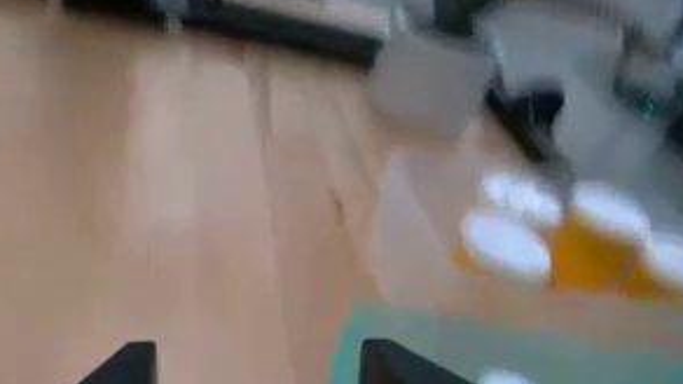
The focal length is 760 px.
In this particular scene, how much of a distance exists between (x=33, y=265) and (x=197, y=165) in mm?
164

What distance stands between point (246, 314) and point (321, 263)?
0.081m

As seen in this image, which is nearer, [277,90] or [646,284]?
[646,284]

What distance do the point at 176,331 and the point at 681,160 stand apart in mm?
3387

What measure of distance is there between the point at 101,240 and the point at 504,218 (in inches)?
8.96

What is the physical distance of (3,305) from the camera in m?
0.337

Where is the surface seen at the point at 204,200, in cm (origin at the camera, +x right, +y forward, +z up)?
(-8.9, 48.0, -0.5)

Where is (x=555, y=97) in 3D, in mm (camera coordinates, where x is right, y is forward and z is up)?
(193, 751, 86)

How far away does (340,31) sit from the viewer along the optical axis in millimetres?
769

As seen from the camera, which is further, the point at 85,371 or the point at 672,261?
the point at 672,261

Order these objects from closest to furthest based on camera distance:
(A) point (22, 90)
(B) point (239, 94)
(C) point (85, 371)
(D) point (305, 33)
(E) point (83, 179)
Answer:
(C) point (85, 371)
(E) point (83, 179)
(A) point (22, 90)
(B) point (239, 94)
(D) point (305, 33)

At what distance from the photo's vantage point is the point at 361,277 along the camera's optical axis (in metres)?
0.471

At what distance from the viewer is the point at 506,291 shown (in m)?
0.390

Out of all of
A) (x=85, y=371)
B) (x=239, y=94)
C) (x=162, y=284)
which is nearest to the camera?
(x=85, y=371)

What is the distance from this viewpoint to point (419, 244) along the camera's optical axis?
0.436 metres

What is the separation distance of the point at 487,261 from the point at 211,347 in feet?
0.484

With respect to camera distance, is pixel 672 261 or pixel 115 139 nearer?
pixel 672 261

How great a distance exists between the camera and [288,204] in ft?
1.675

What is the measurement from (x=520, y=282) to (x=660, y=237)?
0.361 feet

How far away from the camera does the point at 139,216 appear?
0.440m

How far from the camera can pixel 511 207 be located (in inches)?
18.18

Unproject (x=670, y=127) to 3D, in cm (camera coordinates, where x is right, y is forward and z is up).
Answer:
(143.2, 368.3, 27.4)

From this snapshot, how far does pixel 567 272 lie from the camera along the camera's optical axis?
0.445 meters
